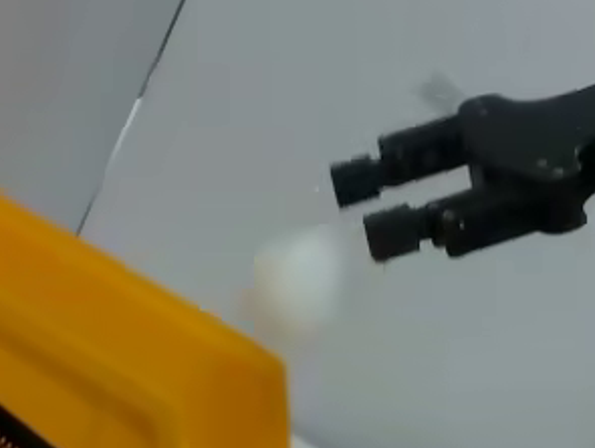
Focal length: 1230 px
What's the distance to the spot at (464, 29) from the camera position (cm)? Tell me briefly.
84 centimeters or so.
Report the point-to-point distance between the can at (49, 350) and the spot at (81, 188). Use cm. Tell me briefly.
44 centimeters
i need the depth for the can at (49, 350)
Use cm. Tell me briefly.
45 centimeters from the camera.
